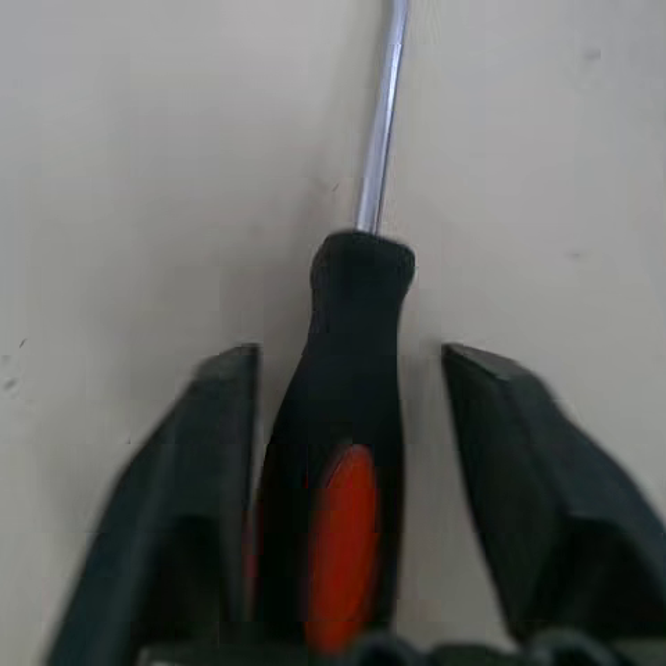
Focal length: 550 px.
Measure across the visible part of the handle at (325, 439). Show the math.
Physical size ≈ 2.2 cm
Endpoints: (273, 435), (401, 446)
Size in the image = sqrt((401 - 273)^2 + (446 - 435)^2) = 128 px
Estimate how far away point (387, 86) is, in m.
0.121
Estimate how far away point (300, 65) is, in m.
0.123
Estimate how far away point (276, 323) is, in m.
0.104
